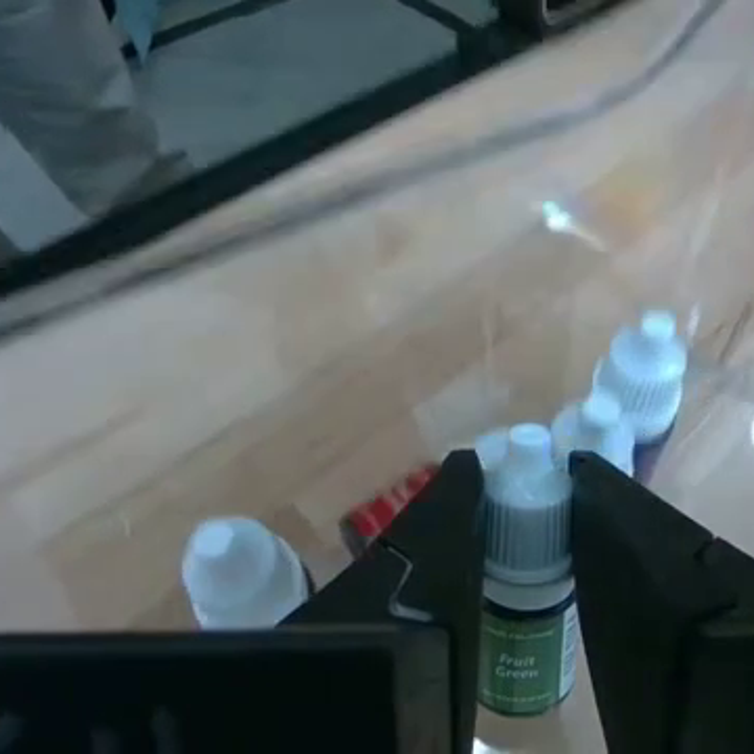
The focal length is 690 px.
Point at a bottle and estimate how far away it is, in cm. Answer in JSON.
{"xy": [528, 621], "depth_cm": 9.7}
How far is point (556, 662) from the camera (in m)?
0.10
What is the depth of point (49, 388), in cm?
17.2
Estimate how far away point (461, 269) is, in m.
0.20
